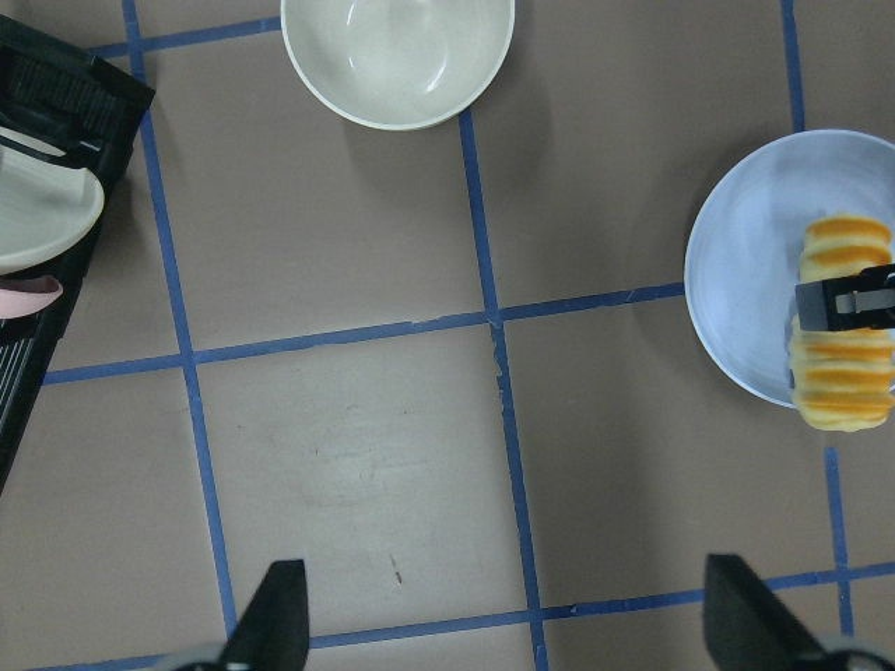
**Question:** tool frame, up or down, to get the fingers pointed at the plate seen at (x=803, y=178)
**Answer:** up

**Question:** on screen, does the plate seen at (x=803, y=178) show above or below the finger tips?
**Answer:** above

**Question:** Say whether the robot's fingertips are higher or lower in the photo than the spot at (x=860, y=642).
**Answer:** higher

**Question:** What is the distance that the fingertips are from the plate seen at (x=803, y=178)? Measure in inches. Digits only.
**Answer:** 17.3

